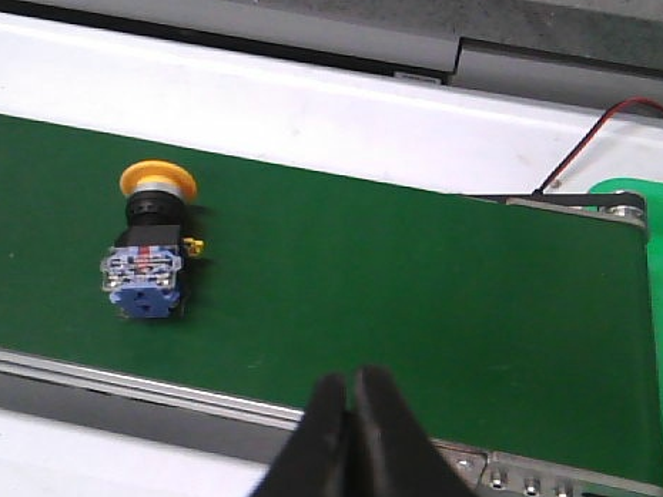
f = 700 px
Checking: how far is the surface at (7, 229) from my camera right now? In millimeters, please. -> The surface at (7, 229) sits about 369 millimeters away.
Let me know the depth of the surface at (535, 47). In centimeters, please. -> Depth: 50.5 centimeters.
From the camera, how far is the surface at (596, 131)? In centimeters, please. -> Its depth is about 53.6 centimeters.
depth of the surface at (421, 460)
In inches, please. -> Roughly 3.3 inches from the viewpoint.
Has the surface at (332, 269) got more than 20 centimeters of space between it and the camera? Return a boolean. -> True
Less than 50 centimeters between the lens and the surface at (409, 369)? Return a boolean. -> True
